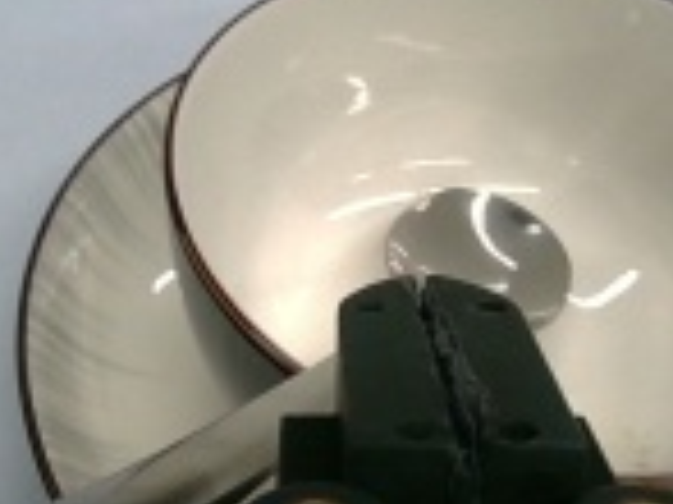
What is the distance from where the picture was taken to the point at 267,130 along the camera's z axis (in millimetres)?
180

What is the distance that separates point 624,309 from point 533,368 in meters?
0.103

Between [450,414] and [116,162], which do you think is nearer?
[450,414]

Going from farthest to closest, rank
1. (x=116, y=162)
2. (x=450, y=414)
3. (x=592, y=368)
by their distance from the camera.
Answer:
(x=116, y=162) → (x=592, y=368) → (x=450, y=414)

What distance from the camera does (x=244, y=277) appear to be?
0.573ft

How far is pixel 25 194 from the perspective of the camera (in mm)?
249

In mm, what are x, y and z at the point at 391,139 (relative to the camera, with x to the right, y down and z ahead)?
(11, -22, 198)

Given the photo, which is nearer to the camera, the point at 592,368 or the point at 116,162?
the point at 592,368

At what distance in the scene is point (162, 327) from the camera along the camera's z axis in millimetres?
199

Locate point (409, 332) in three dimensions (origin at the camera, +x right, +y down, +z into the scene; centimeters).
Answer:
(0.8, 0.9, 10.9)

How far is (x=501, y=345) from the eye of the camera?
0.100 metres

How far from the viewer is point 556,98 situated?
0.198 meters

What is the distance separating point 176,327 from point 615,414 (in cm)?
8.7

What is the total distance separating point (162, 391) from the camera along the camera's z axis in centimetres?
19.1

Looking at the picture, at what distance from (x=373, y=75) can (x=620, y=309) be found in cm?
6.5

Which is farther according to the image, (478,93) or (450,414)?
(478,93)

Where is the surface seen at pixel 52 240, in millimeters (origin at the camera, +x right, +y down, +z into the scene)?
(-55, -2, 193)

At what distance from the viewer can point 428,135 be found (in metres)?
0.200

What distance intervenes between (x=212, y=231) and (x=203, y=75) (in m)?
0.026

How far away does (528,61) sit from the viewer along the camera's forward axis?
19.8 centimetres

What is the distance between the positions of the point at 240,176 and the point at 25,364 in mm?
51

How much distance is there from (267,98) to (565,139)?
61 mm

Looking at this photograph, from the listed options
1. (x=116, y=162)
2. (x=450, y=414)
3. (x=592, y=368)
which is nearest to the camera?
(x=450, y=414)
